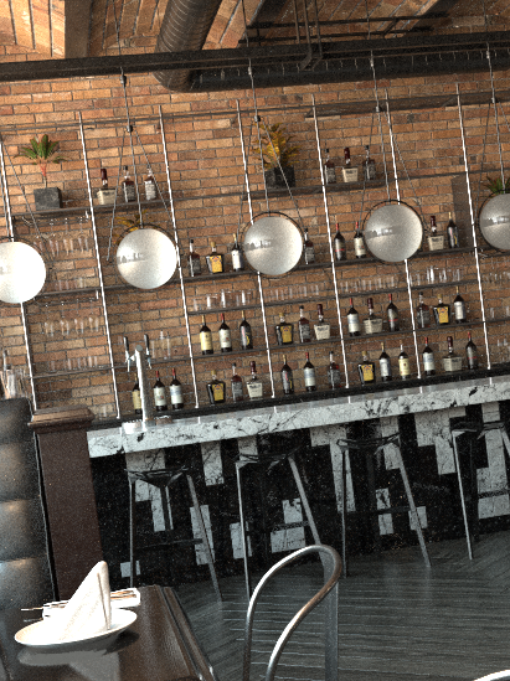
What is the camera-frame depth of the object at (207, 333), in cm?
811.0
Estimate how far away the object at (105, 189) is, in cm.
792.9
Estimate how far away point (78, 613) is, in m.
2.05
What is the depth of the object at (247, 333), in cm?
817.0
